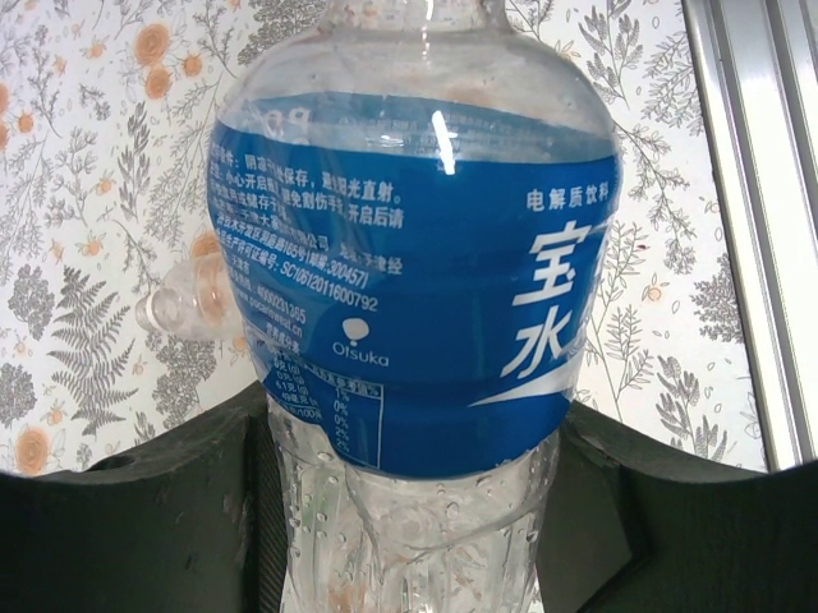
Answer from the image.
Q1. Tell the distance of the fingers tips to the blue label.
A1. About 9.2 cm from the blue label.

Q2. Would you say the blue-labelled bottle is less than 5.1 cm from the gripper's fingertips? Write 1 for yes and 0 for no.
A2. 0

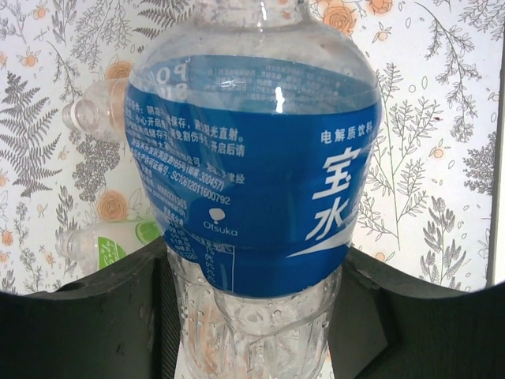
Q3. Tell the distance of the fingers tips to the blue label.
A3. About 9.2 cm from the blue label.

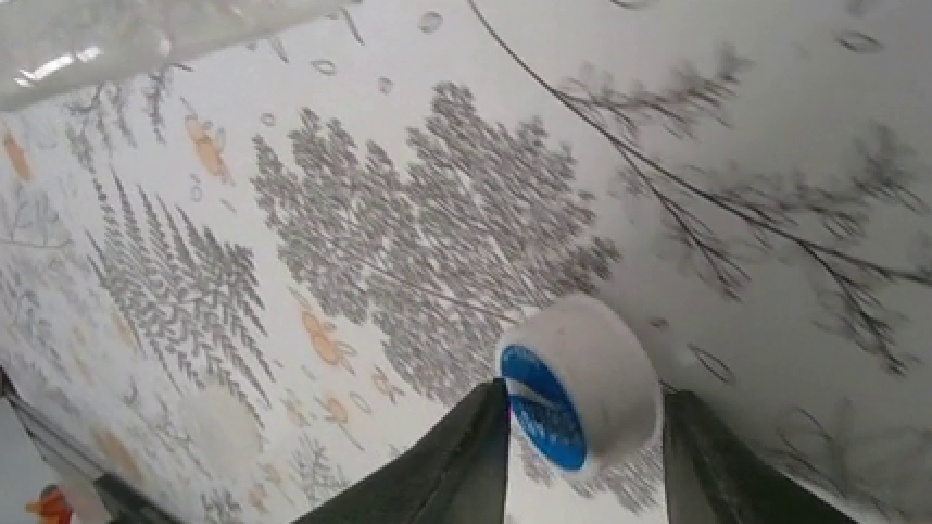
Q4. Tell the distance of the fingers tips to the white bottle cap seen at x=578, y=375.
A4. About 1.1 cm from the white bottle cap seen at x=578, y=375.

